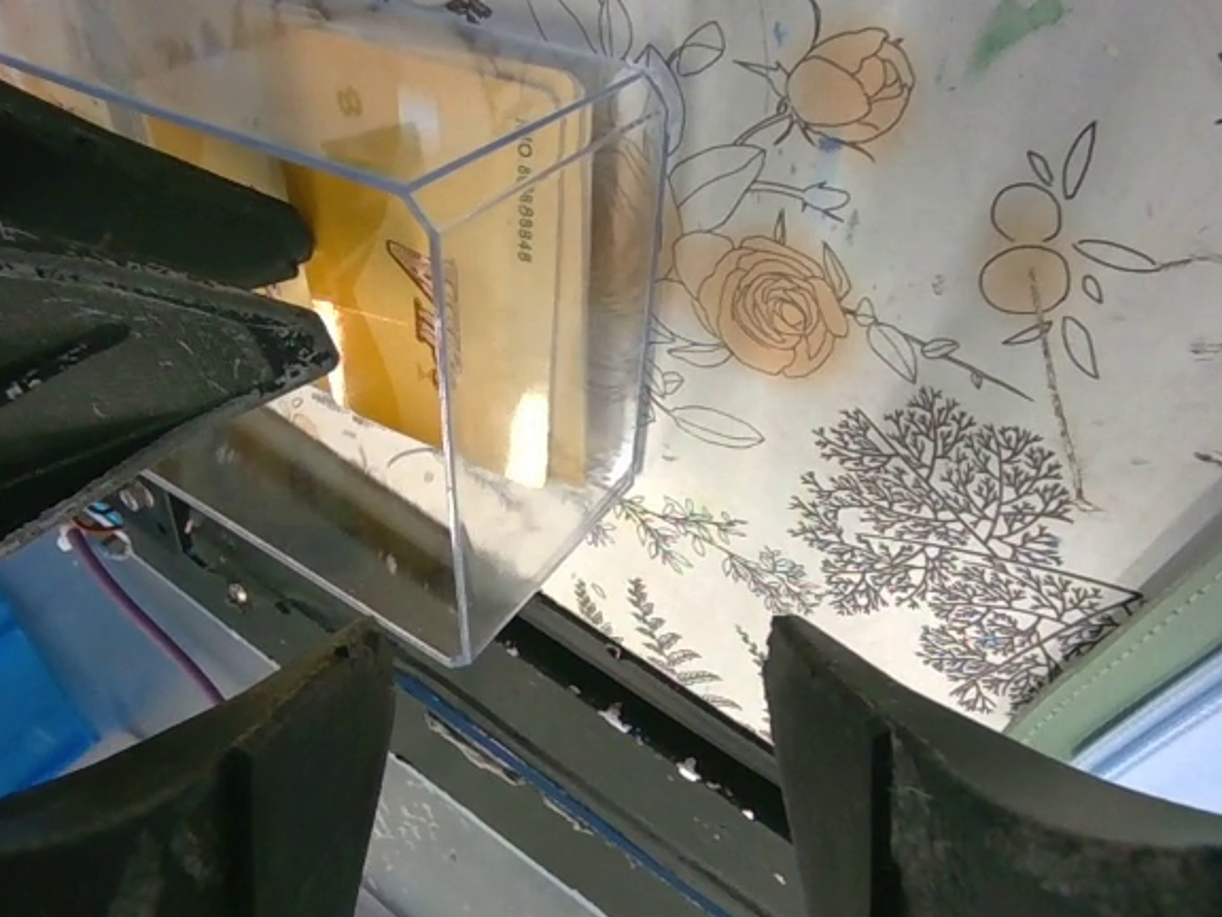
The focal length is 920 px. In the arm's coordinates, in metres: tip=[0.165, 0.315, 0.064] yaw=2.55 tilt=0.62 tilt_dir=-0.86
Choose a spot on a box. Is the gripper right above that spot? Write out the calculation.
Box: at (452, 139)
Spot straight below the gripper: (750, 447)
Error right in the picture: about -0.057 m
Error up in the picture: about 0.056 m
Picture right, in the arm's axes = (cos(yaw), sin(yaw)) = (cos(2.55), sin(2.55)) = (-0.830, 0.558)
Picture up, in the arm's axes = (-sin(yaw), cos(yaw)) = (-0.558, -0.830)
Move = error right * picture right + error up * picture up = -0.057 * (-0.830, 0.558) + 0.056 * (-0.558, -0.830) = (0.016, -0.078) m
Target = tip + move = (0.165, 0.315) + (0.016, -0.078) = (0.181, 0.237) m
Distance to move = sqrt(0.016^2 + (-0.078)^2) = 0.080 m
Lined up (within 0.02 m)? 0.080 >= 0.02, so no
